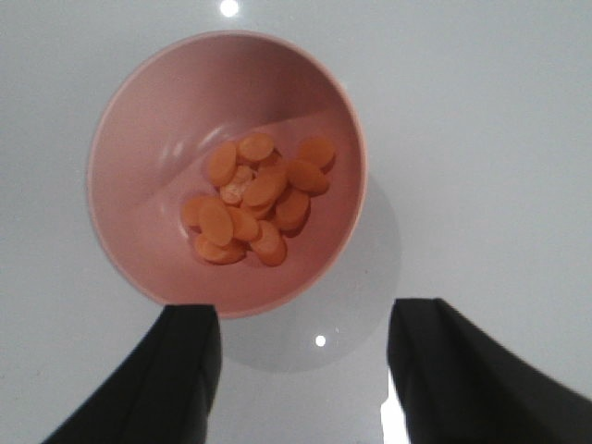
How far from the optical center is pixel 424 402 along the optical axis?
0.283 feet

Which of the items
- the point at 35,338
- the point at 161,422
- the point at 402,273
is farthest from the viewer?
the point at 35,338

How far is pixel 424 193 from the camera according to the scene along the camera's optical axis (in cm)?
26.4

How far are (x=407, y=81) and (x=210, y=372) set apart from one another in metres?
0.223

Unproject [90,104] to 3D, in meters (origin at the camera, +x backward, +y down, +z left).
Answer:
(-0.295, -0.068, 0.131)

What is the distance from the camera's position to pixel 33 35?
0.304 metres

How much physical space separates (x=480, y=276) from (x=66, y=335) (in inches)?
9.80

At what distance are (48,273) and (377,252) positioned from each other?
8.04 inches

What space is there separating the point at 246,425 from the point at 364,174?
16.2 cm

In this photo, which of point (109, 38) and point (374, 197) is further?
point (109, 38)

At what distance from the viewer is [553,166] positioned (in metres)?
0.257

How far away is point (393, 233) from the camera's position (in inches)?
10.38

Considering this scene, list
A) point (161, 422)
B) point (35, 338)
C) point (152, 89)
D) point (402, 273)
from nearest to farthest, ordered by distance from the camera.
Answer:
point (161, 422)
point (152, 89)
point (402, 273)
point (35, 338)

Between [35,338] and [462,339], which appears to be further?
[35,338]

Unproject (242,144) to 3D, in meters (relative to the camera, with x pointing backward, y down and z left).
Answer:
(-0.264, -0.039, 0.029)

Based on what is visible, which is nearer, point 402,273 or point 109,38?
point 402,273

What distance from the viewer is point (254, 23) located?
287 millimetres

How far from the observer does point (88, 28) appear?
0.300m

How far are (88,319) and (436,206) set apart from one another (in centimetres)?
22.0

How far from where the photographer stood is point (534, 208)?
25.6cm

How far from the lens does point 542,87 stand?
262 mm

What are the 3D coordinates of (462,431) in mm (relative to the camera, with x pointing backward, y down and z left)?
(-75, 36, -27)

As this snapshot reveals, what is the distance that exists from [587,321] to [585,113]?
11.5cm
